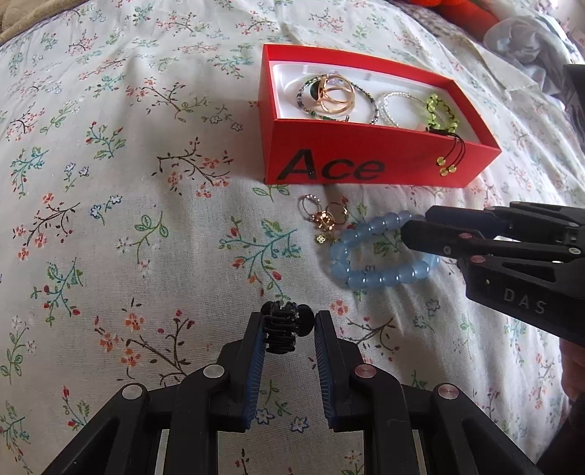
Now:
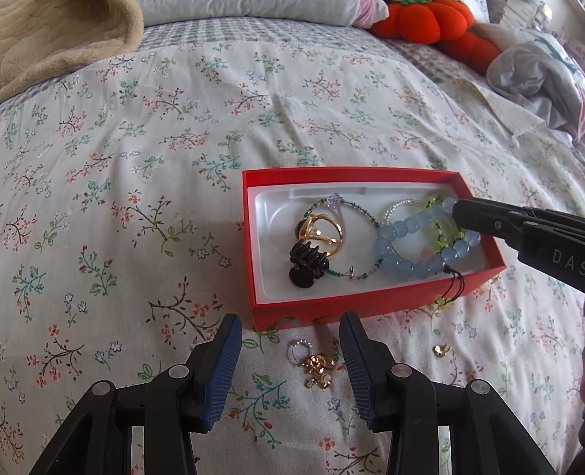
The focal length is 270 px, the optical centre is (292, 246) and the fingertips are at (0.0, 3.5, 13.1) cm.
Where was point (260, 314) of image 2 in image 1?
[280, 132]
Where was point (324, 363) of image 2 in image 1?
[334, 219]
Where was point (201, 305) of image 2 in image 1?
[211, 159]
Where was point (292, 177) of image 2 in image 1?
[307, 56]
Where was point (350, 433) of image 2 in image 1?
[362, 300]
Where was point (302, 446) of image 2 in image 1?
[314, 305]
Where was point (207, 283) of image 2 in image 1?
[218, 142]
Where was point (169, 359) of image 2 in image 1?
[172, 207]
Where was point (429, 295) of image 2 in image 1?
[432, 156]
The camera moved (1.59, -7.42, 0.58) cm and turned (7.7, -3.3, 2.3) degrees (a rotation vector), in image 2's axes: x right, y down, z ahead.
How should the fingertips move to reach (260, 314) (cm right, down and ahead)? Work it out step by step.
Match in image 1: (280, 132)
Lens distortion: small
Without the rotation = (280, 132) rotated by (-7.7, 3.3, -2.3) degrees = (292, 173)
Shift in y = 173 − 314 = -141 px
Pixels from centre = 173 − 246 = -73 px
Depth = (focal length × move down − pixels from centre × move ahead) ÷ shift = (270 × (-7.42) − (-73) × 0.58) ÷ (-141) = (-2003.4 − (-42.34)) ÷ (-141) = -1961.06 ÷ (-141) = 13.9 cm
Right of the camera = (x − centre x) × depth ÷ focal length = (260 − 292) × 13.9 ÷ 270 = -1.6 cm
Down from the camera = (y − centre y) × depth ÷ focal length = (314 − 246) × 13.9 ÷ 270 = 3.5 cm
From the fingertips = (right, down, depth) − fingertips = (-1.6, 3.5, 13.9) − (0.0, 3.5, 13.1) = (-1.6, 0.0, 0.8) cm
Is that point where the fingertips would close? maybe
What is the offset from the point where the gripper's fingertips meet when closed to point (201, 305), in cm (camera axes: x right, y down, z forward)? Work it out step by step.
Match in image 1: (211, 159)
Lens distortion: too large to triangulate
Depth by eye ≈ 17.5 cm
Right of the camera ≈ -6.3 cm
Down from the camera ≈ 4.1 cm
From the fingertips = (right, down, depth) − fingertips = (-6.3, 4.1, 17.5) − (0.0, 3.5, 13.1) = (-6.3, 0.6, 4.4) cm
Is that point where the fingertips would close? no
